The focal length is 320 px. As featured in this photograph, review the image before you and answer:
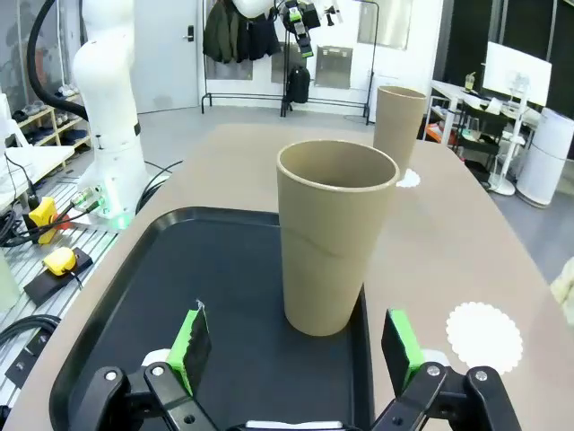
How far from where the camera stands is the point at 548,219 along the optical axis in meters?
2.189

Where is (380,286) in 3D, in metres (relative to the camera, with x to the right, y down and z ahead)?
(0.103, 0.068, 0.346)

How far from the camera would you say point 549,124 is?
198.7 cm

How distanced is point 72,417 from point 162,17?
14.004 ft

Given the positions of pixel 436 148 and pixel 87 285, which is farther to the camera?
pixel 436 148

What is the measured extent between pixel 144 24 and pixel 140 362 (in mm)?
4270

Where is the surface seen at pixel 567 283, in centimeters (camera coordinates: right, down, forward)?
(56.7, 11.6, 47.6)

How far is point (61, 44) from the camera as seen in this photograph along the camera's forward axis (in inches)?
92.91

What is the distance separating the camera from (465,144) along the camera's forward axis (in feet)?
7.756

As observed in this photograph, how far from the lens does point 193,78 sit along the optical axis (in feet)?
12.231

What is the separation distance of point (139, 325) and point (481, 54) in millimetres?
4675

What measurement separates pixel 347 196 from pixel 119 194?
603 mm

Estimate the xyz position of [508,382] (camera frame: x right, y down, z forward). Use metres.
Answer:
(0.214, 0.151, 0.237)

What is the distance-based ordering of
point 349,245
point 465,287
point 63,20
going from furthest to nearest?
point 63,20, point 465,287, point 349,245

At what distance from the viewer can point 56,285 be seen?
48.2 centimetres

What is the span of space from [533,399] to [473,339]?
9.6 centimetres

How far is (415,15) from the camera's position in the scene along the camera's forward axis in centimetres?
312.7

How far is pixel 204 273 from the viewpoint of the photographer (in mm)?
350

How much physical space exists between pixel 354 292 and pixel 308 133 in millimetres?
542

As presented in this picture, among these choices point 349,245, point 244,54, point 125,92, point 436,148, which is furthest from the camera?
point 244,54

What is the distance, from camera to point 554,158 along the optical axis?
2067mm

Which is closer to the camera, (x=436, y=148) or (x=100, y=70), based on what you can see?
(x=100, y=70)

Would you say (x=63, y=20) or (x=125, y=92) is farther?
(x=63, y=20)
